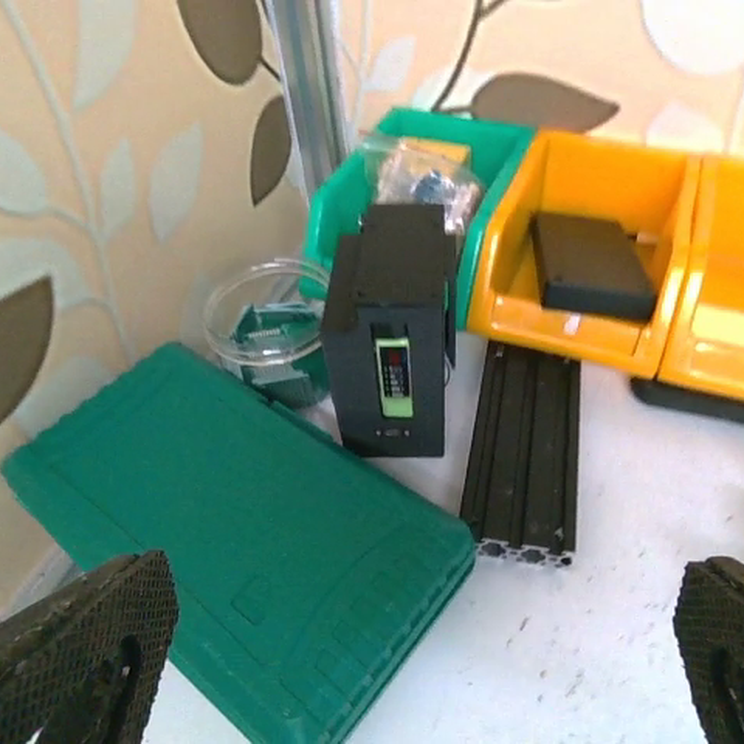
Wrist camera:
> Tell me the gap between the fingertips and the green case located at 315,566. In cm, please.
18.3
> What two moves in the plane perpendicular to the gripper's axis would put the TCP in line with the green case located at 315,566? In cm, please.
5.1 to the left and 11.7 down
